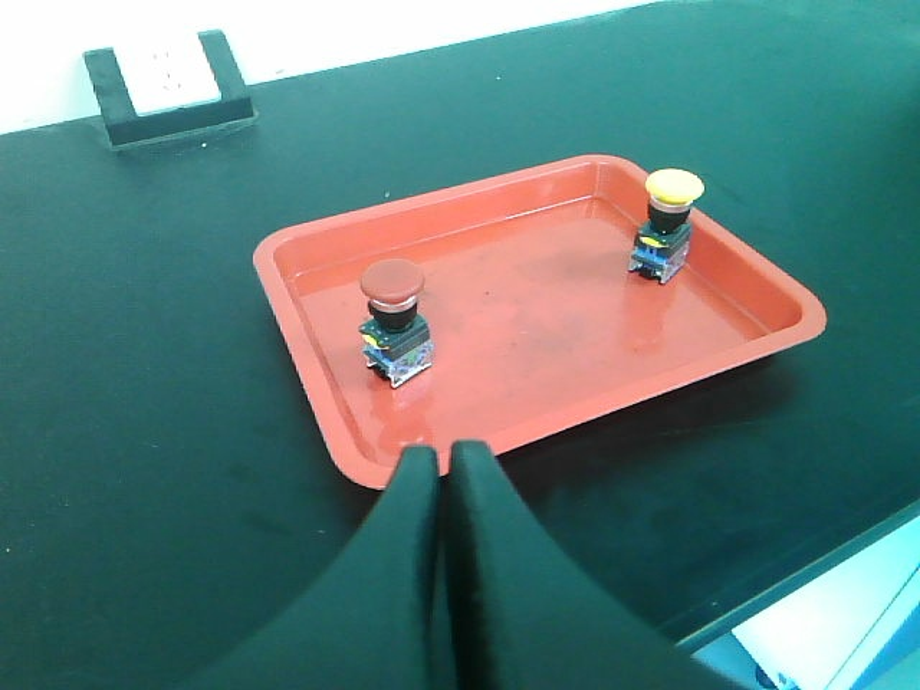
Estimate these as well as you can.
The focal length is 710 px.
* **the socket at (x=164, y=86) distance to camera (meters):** 0.73
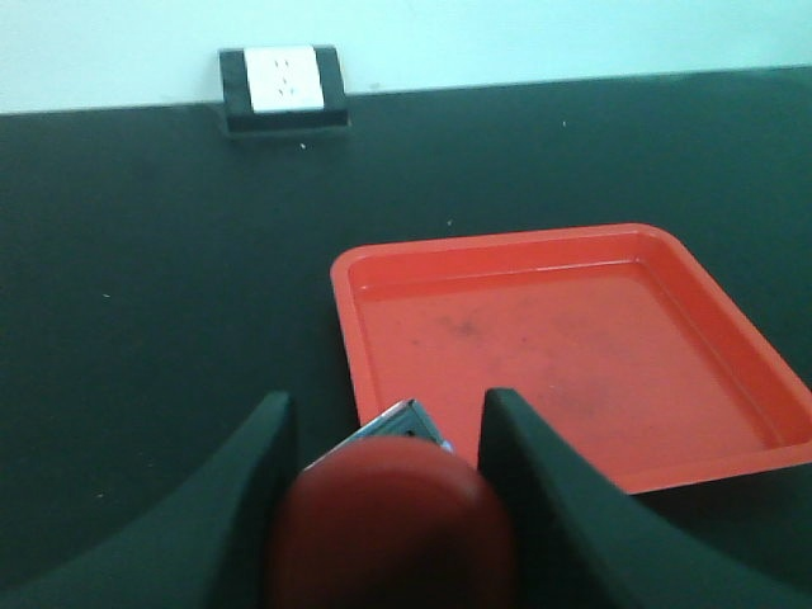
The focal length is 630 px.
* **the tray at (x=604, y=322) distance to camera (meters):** 0.55
